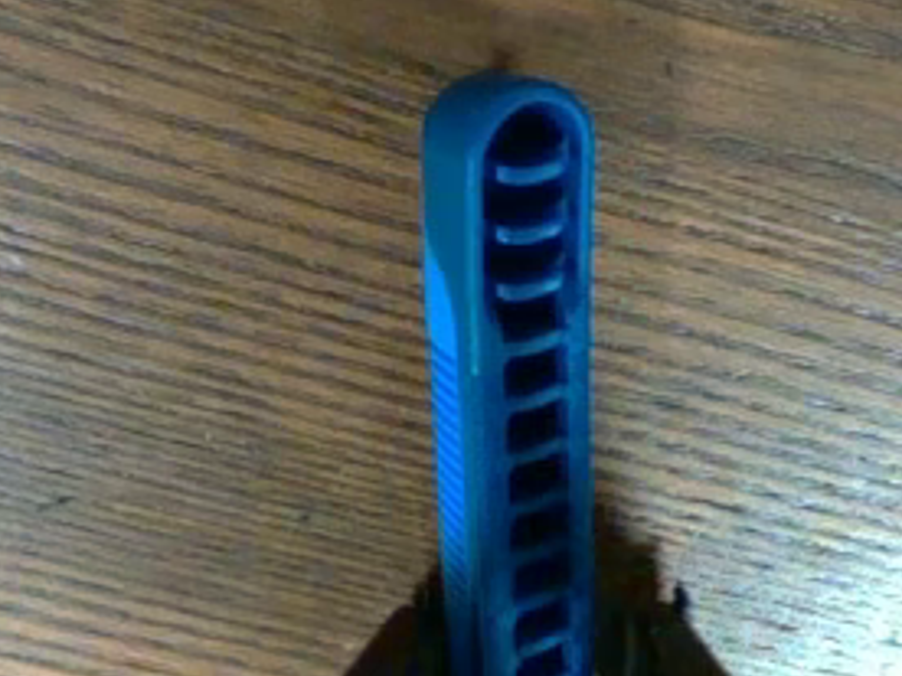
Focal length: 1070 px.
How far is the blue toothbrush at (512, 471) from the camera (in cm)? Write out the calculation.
True size ≈ 1.2 cm
Edges: (439, 471), (589, 471)
Size in the image = 589 - 439 = 150 px
Depth = focal length * true size / size in the image = 1070 * 1.2 / 150 = 8.6 cm
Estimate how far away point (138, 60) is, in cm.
8.0
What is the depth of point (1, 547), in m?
0.09
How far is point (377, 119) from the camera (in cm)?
8.3
